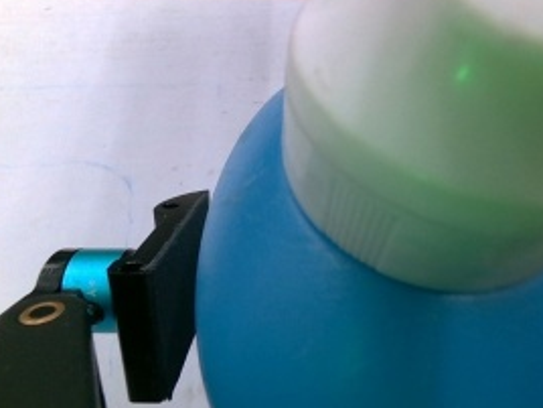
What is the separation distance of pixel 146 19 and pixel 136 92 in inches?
3.64

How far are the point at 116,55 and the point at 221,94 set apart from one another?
9.1 centimetres

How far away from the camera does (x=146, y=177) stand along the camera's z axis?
274 mm

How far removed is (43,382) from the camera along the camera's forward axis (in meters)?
0.059

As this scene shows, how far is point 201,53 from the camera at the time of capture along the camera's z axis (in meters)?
0.349

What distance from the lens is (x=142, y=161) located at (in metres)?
0.281

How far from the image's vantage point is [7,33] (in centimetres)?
35.5

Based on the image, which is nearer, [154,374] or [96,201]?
[154,374]

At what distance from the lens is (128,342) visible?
82 mm

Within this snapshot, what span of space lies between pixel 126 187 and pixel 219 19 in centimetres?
18.8

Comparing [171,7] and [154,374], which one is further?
[171,7]

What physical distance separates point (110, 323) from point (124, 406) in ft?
0.440

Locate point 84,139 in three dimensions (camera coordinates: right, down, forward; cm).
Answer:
(-11.9, -4.1, 29.1)

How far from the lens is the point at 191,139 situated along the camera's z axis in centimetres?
29.4

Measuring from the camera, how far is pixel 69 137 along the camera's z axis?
29.1 cm

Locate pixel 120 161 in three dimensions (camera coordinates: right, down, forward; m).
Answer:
(-0.093, -0.026, 0.281)

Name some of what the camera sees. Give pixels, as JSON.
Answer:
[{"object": "bottle", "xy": [383, 325]}]

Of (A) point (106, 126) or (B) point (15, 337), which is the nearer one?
(B) point (15, 337)
